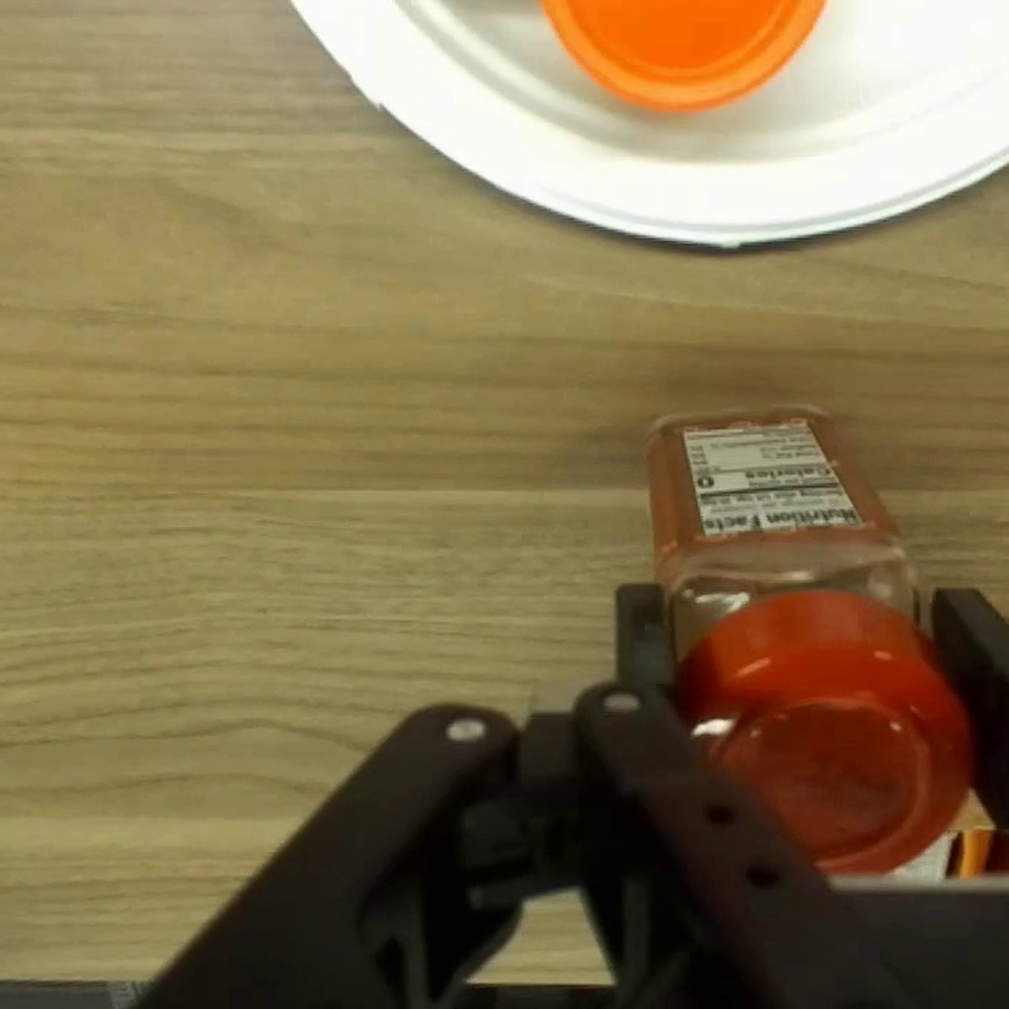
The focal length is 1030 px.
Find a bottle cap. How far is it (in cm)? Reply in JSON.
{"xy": [819, 688], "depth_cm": 14.0}
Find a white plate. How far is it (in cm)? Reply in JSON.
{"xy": [925, 86], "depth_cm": 21.6}
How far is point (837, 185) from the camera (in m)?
0.217
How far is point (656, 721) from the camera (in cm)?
12.2
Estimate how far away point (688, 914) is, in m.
0.087
